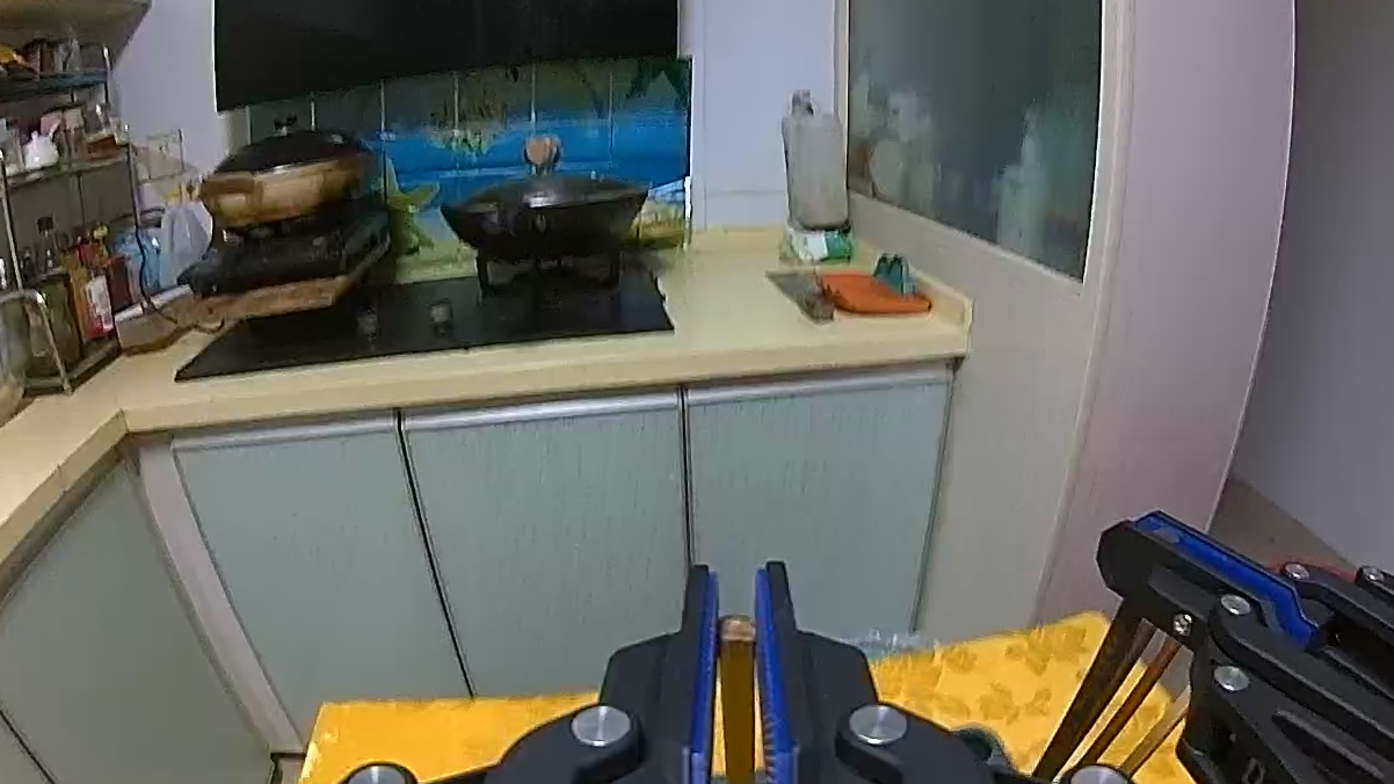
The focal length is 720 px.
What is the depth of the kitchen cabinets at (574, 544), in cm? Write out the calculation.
True size ≈ 36.2 cm
Edge pixels: (433, 559), (686, 534)
Size in pixels = √((686 - 433)² + (559 - 534)²) = 254 px
Distance from the camera = focal length × true size / size in pixels = 720 × 36.2 / 254 = 102.6 cm
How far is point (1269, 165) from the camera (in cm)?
63.6
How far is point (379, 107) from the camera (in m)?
1.150
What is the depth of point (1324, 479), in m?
1.528
